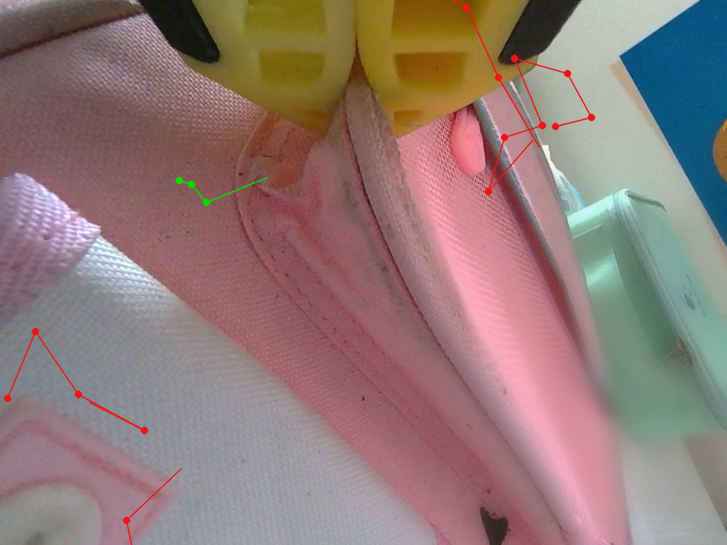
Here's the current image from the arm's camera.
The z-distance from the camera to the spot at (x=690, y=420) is 16 in.
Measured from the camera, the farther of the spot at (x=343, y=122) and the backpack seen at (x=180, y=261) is the backpack seen at (x=180, y=261).
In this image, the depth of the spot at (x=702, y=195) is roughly 23 in.
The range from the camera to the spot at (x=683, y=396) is 16 in.
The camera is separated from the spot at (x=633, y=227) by 17 in.
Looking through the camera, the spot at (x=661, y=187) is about 24 in away.
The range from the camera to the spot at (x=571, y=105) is 27 in.
